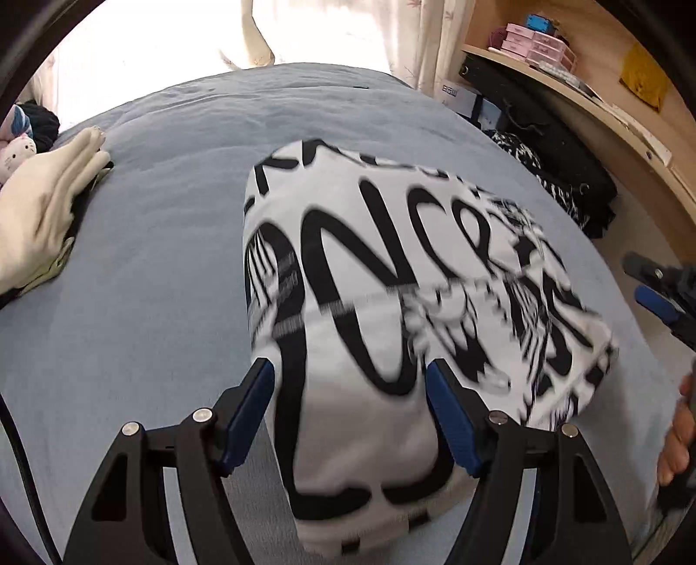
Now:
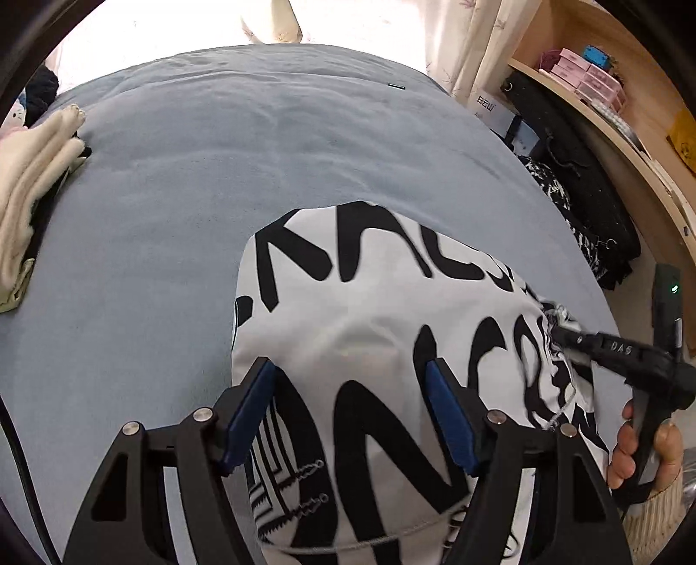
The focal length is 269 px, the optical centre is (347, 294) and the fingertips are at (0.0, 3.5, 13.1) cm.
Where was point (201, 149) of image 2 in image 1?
[207, 149]
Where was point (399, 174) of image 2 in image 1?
[366, 147]
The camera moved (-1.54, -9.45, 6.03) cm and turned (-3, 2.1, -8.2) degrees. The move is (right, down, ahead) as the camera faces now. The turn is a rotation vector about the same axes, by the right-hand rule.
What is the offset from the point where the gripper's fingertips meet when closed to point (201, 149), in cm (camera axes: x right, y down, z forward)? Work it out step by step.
In image 1: (207, 149)
Lens distortion: too large to triangulate
Depth by eye ≈ 22.4 cm
Right of the camera ≈ -15.6 cm
Down from the camera ≈ -15.5 cm
Offset = (right, down, depth) - fingertips = (-15.6, -15.5, 22.4) - (0.0, 3.5, 13.1) = (-15.6, -19.0, 9.3) cm
Between the fingers? no
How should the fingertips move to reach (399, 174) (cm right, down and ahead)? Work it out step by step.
In image 1: (366, 147)
Lens distortion: too large to triangulate
Depth by eye ≈ 27.3 cm
Right of the camera ≈ 5.9 cm
Down from the camera ≈ -13.5 cm
Offset = (right, down, depth) - fingertips = (5.9, -13.5, 27.3) - (0.0, 3.5, 13.1) = (5.9, -17.0, 14.2) cm
Between the fingers? no
